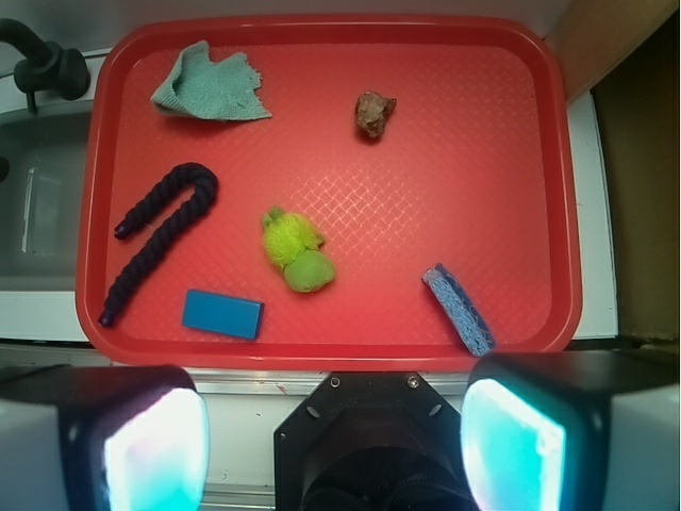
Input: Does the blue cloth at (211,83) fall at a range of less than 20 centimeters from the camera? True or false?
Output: false
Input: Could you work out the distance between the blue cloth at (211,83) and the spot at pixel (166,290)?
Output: I get 190 millimeters.
